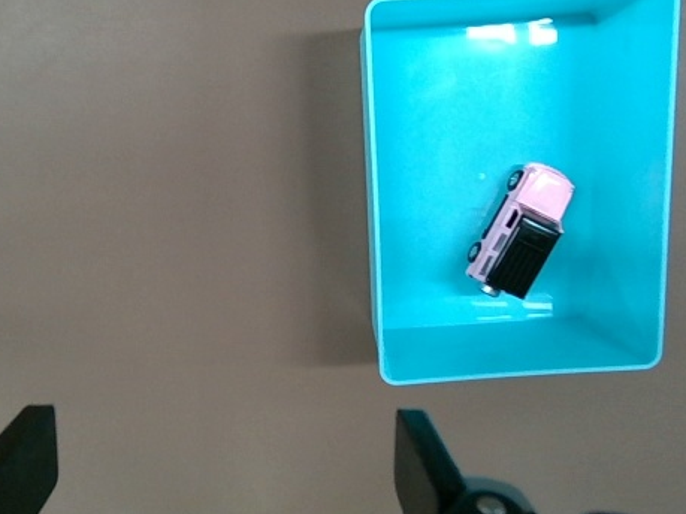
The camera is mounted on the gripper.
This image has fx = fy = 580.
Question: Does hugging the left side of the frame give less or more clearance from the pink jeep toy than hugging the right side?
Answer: More.

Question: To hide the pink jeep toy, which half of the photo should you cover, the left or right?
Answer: Right.

